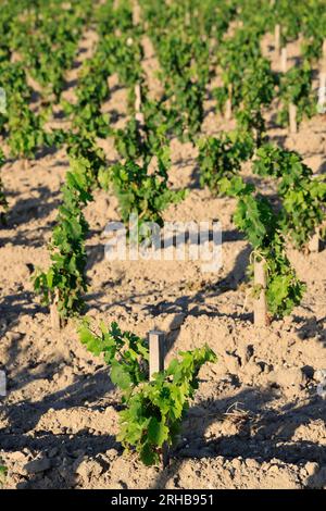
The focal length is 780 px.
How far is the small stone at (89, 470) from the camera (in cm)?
755.9
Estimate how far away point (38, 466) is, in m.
7.645
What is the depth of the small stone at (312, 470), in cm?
745.7
